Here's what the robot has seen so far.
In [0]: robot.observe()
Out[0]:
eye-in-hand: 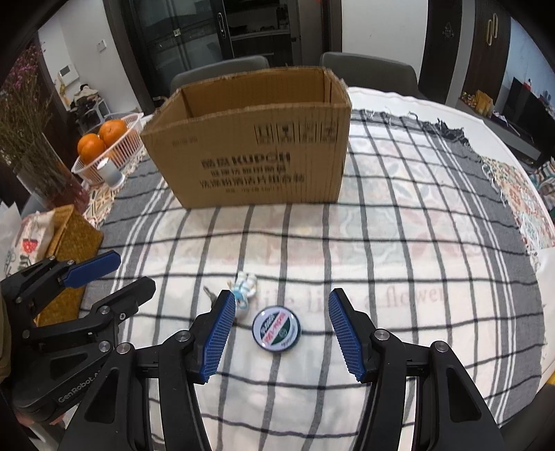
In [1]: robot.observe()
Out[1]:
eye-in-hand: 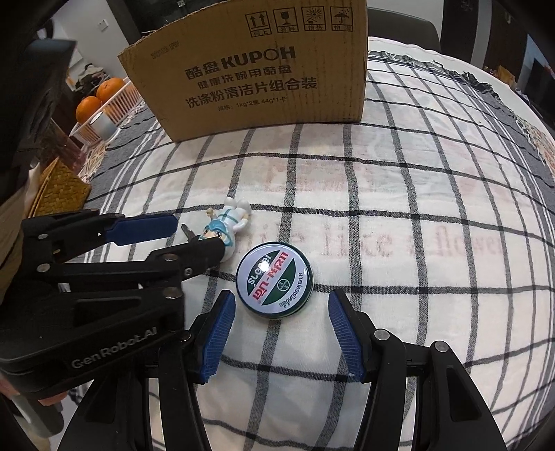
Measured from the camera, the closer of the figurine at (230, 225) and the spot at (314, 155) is the figurine at (230, 225).
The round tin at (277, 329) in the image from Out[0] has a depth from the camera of 19.6cm.
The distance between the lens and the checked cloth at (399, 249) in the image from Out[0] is 24.4cm.
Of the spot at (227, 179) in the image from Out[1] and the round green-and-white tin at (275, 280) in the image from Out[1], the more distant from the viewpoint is the spot at (227, 179) in the image from Out[1].
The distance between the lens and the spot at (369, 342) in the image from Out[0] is 7.2cm.
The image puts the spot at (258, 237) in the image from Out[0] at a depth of 27.3cm.
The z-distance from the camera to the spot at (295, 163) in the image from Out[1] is 18.4cm.
